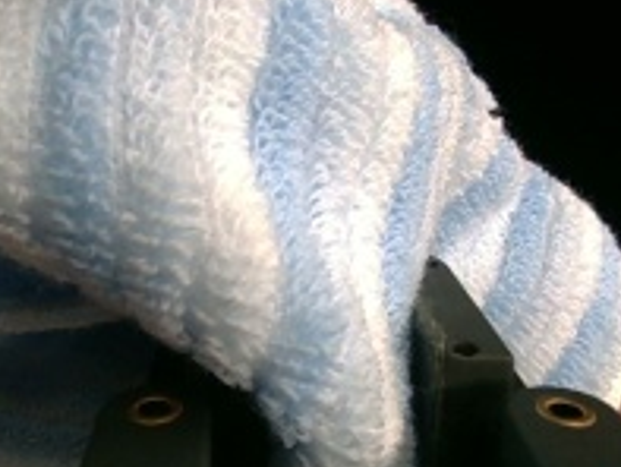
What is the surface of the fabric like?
It has a fluffy, looped texture.
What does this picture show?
A fluffy, striped cloth is bunched up close to the camera, with dark gripper parts below it and a black background.
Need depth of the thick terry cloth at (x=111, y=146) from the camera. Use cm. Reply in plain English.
The thick terry cloth at (x=111, y=146) appears at a camera distance of 6.9cm.
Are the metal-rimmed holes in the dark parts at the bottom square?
No, they're round.
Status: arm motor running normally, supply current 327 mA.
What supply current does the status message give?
327 mA
